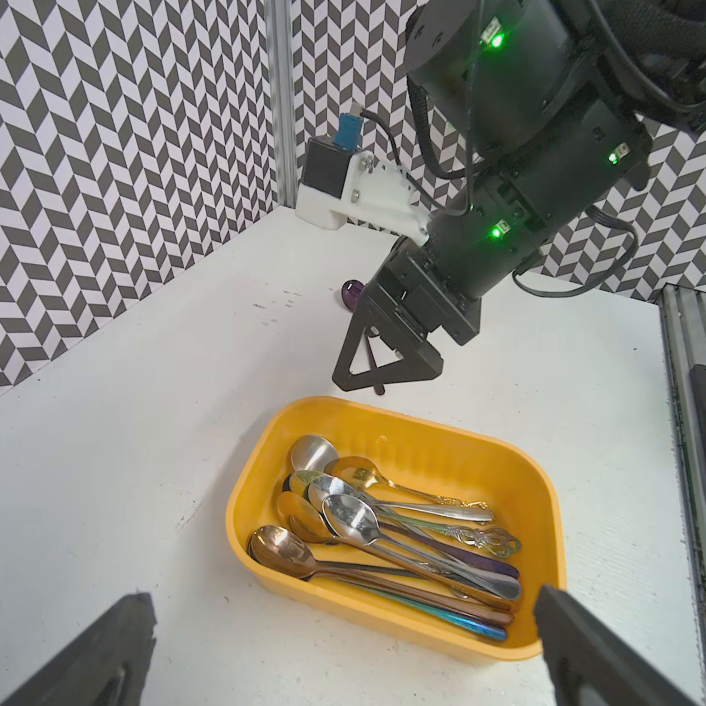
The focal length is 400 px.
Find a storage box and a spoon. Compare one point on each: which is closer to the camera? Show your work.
Storage box: at (434, 458), depth ≈ 36.9 cm
Spoon: at (279, 550), depth ≈ 31.2 cm
Compare the depths: 31.2 < 36.9
Closer: spoon
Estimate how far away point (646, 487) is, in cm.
38.6
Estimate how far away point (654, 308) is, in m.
0.599
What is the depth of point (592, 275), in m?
0.690
